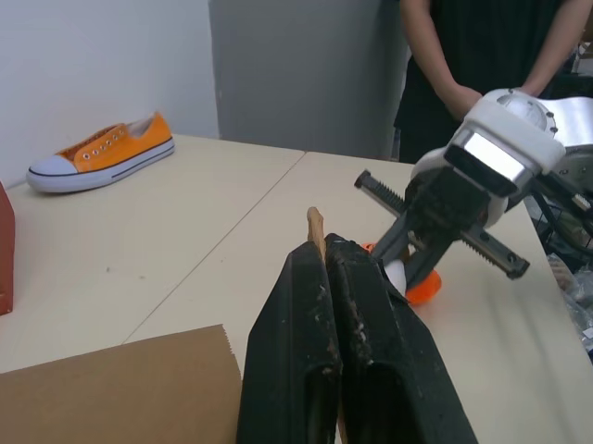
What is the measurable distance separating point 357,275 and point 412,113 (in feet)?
3.02

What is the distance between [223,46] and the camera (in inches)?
36.21

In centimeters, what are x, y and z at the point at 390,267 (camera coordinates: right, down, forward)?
(5.9, 2.7, 22.9)

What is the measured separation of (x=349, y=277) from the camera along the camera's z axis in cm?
7.0

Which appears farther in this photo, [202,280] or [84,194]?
[84,194]

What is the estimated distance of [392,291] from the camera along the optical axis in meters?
0.07

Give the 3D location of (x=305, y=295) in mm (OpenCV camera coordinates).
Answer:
(2, 13, 65)

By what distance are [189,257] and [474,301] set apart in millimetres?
304

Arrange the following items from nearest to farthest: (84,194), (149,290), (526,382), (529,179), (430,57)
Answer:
(529,179) → (526,382) → (149,290) → (84,194) → (430,57)

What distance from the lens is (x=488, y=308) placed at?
347 mm

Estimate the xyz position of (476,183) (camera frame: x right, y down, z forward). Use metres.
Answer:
(0.099, -0.022, 0.199)

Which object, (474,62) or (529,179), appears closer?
(529,179)

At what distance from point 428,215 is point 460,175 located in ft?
0.09

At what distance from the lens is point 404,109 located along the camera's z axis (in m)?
0.91

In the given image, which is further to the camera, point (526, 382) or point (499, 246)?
point (526, 382)

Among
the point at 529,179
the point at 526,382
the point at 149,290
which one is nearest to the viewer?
the point at 529,179

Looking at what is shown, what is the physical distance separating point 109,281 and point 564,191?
1.331 ft

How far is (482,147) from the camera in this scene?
17.5 cm

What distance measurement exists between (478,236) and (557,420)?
161 millimetres

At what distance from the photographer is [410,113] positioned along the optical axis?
0.90 metres

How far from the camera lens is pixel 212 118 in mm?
993

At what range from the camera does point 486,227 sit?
0.23 meters

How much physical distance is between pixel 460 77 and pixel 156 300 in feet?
2.79
